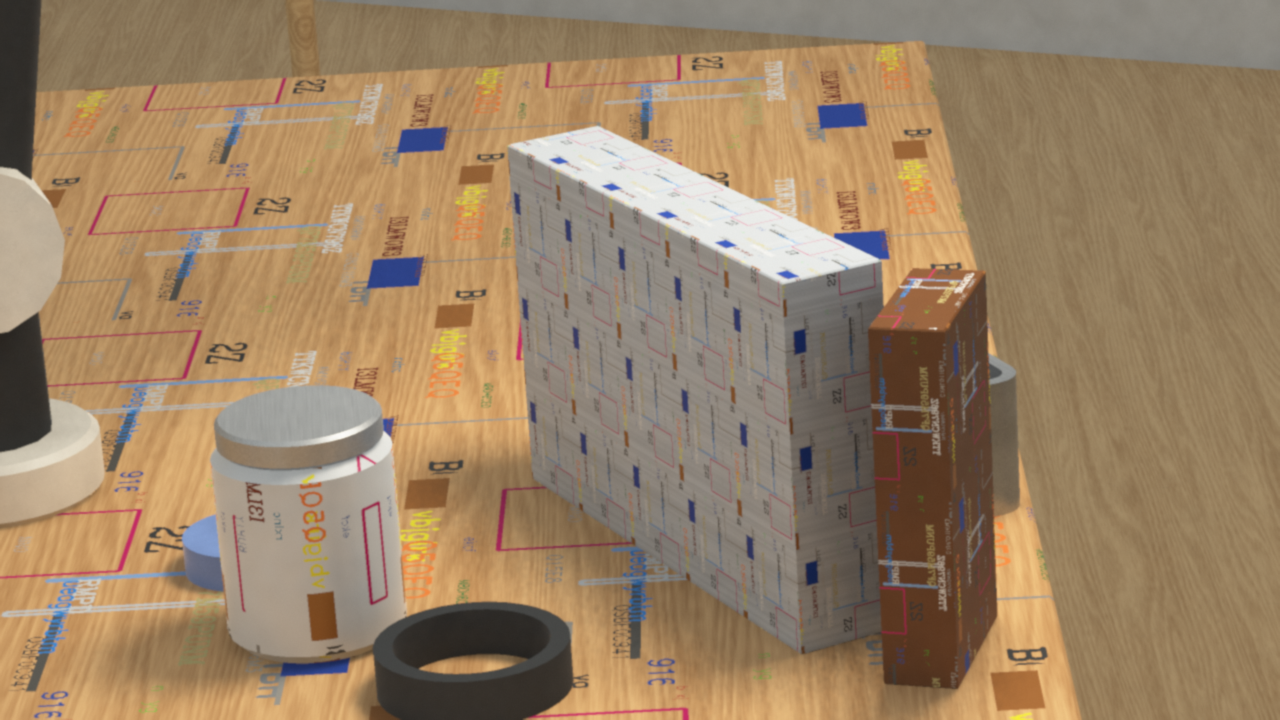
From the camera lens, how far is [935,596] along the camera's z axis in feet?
6.102

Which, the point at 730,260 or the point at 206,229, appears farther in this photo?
the point at 206,229

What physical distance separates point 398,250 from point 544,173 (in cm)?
50.7

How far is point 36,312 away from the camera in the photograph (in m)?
2.121

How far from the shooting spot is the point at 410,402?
229.1 centimetres

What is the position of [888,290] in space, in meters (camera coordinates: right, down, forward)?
(0.151, -0.042, 2.426)

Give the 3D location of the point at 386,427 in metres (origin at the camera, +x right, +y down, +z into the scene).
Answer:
(-0.144, 0.038, 2.255)

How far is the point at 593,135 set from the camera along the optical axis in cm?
210.6

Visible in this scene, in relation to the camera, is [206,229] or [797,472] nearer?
[797,472]

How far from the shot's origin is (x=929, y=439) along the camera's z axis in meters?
1.833

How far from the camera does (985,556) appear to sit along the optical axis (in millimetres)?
1917

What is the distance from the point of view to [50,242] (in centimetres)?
211.2

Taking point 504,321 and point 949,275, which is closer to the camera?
point 949,275

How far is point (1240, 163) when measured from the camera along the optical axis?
17.006 ft

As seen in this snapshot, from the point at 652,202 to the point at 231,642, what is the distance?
0.994 feet

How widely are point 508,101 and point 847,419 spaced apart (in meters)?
1.021

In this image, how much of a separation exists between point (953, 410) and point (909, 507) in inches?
1.99

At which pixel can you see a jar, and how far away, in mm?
(307,523), 1918 mm
